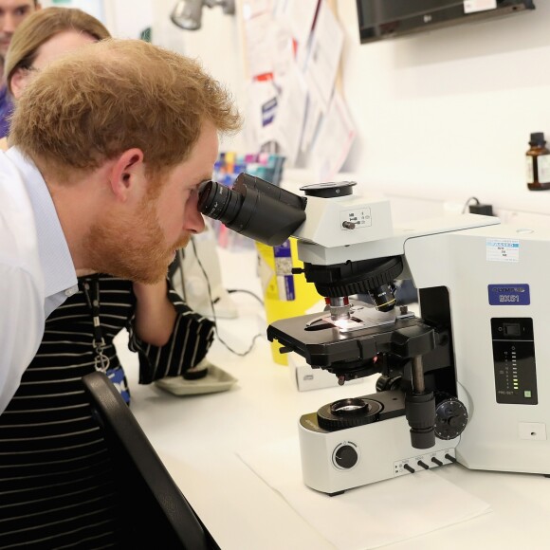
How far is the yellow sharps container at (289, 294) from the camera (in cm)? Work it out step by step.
Endpoints: (263, 244), (284, 365)
True size ≈ 28.2 cm
Apparent size = √((284 − 263)² + (365 − 244)²) = 123 px
Focal length ≈ 770 px
Depth = focal length × true size / apparent size = 770 × 28.2 / 123 = 176.5 cm
